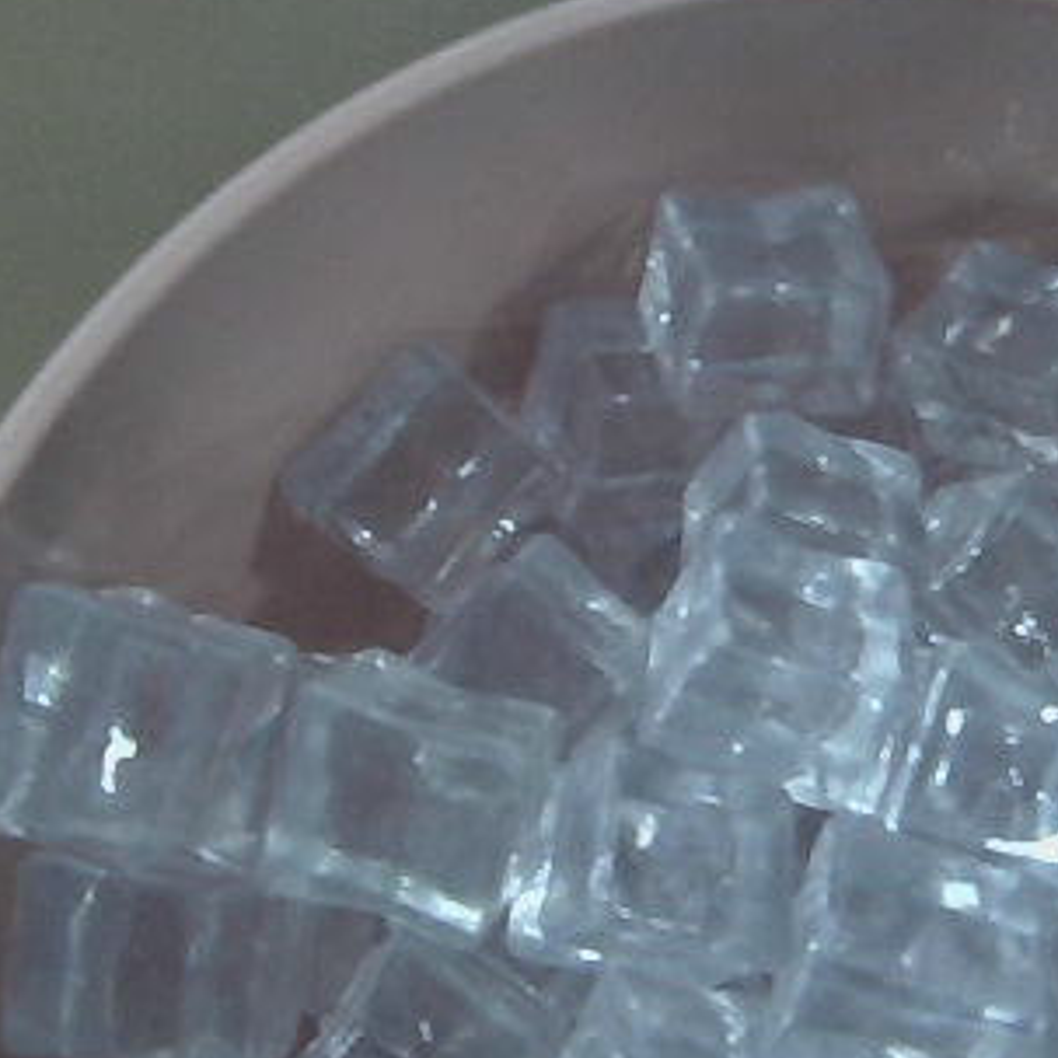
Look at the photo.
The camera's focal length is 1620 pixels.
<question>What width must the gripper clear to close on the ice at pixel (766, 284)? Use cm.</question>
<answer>About 3.0 cm.</answer>
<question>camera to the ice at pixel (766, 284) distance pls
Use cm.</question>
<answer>About 18.9 cm.</answer>
